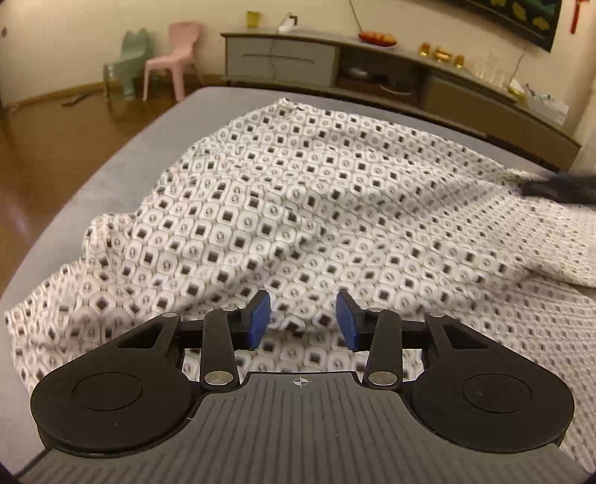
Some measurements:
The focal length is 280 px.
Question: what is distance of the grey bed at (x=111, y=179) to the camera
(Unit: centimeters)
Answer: I'd estimate 24.6 centimeters.

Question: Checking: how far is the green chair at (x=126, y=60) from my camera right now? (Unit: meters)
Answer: Depth: 1.309 meters.

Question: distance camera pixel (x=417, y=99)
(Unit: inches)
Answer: Depth: 50.5 inches.

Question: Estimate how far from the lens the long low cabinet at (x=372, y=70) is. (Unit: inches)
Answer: That's 52.2 inches.

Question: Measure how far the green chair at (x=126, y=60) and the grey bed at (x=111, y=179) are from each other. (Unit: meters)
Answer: About 1.833 meters.

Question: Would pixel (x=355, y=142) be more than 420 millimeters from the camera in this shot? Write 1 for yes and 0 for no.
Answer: 0

